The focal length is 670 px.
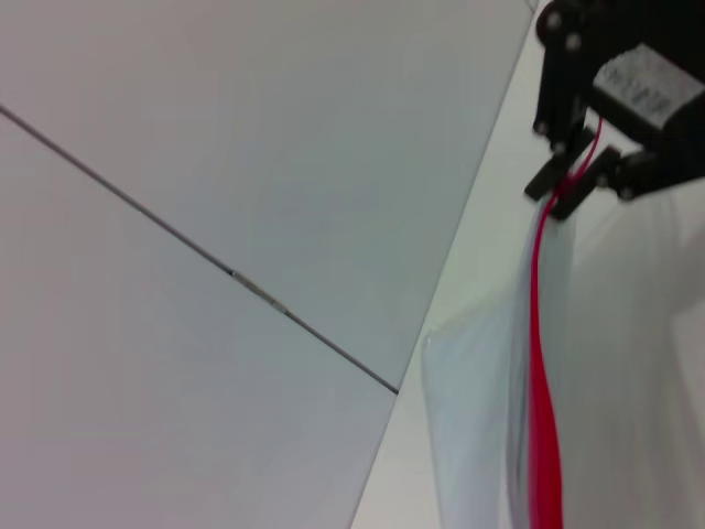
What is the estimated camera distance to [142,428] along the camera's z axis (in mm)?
351

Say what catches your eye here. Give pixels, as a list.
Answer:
- zipper (540, 386)

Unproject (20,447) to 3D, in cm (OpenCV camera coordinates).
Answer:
(-14.9, 8.3, 31.2)

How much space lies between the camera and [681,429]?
330mm

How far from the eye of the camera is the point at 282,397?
1.353 ft

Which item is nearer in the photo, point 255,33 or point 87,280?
point 87,280

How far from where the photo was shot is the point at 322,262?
1.433ft

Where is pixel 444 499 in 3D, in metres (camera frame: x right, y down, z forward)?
(0.059, 0.139, 0.404)

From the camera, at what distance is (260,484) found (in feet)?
1.309

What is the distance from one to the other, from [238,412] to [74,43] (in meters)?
0.215

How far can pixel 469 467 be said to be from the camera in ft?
1.326

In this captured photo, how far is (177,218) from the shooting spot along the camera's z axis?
0.368 m

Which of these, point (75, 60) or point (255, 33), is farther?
point (255, 33)

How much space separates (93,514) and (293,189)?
213 millimetres

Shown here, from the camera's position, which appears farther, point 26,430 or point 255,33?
point 255,33

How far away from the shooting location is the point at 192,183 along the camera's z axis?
0.374 m

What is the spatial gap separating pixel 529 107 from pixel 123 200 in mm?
358

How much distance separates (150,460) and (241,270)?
0.115m
